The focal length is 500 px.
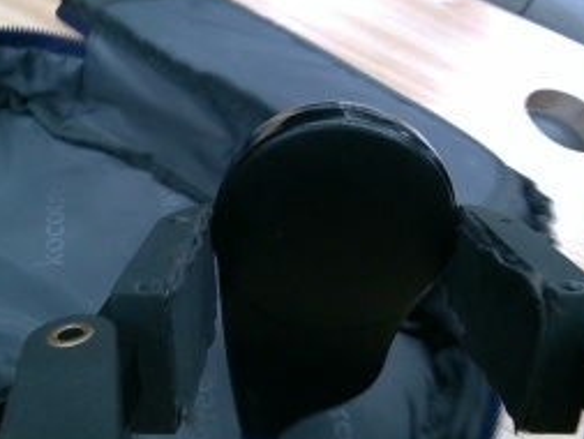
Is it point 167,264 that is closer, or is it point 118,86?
point 167,264

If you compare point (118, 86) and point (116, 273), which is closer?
point (116, 273)

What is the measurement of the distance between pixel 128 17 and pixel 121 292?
0.15 m

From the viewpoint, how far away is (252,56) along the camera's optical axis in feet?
0.65

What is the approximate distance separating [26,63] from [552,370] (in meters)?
0.20

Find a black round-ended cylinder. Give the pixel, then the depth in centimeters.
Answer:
(331,213), 9.3 centimeters

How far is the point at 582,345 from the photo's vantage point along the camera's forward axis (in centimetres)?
7.0

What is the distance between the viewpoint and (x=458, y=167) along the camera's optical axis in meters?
0.19

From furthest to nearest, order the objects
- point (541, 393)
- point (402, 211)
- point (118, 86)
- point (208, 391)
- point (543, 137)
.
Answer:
point (543, 137)
point (118, 86)
point (208, 391)
point (402, 211)
point (541, 393)

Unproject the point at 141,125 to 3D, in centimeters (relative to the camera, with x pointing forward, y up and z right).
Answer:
(19.3, 3.6, -5.8)

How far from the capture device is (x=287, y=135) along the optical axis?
0.09 metres

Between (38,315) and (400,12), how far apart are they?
26.3 cm

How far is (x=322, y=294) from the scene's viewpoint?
3.93 inches

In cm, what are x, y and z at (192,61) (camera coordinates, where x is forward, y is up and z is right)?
(17.3, 5.5, -3.4)

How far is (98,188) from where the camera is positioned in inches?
7.29

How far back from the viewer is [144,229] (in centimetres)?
17.9

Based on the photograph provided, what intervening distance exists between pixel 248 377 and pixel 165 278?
0.163 ft

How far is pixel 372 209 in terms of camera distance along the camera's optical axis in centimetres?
9.3
